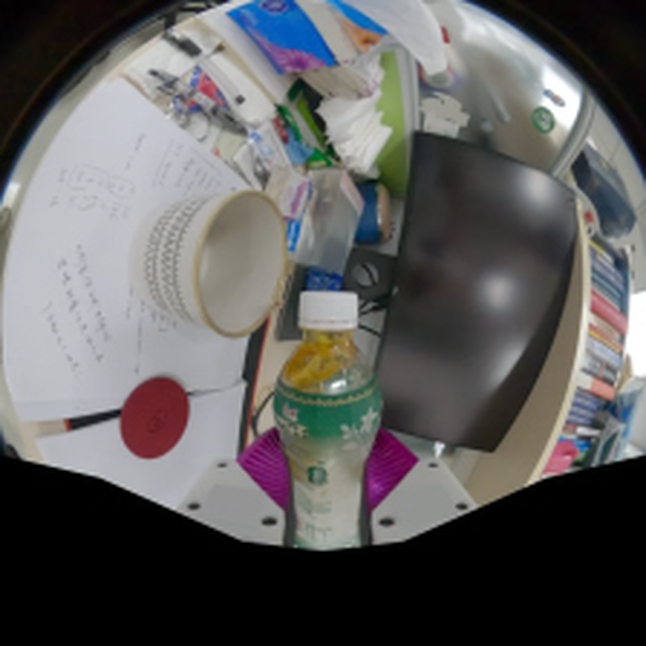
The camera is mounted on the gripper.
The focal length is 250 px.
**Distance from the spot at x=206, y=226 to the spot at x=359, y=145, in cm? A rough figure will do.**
Somewhere around 29 cm.

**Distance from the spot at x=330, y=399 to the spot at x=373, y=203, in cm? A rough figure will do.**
Somewhere around 42 cm.

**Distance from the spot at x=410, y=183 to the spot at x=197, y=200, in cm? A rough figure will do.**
Somewhere around 33 cm.

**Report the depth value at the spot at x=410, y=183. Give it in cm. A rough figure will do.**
It's 33 cm away.

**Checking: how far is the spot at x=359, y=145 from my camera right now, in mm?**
Roughly 279 mm from the viewpoint.

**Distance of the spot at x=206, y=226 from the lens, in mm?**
The spot at x=206, y=226 sits about 97 mm away.

